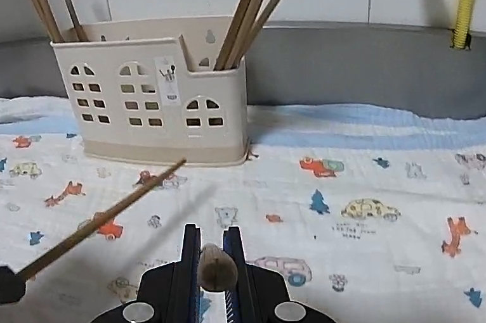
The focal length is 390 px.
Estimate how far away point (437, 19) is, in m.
0.409
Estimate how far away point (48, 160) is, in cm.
44.9
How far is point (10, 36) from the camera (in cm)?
53.3
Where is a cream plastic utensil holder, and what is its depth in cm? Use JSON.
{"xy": [145, 94], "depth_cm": 37.6}
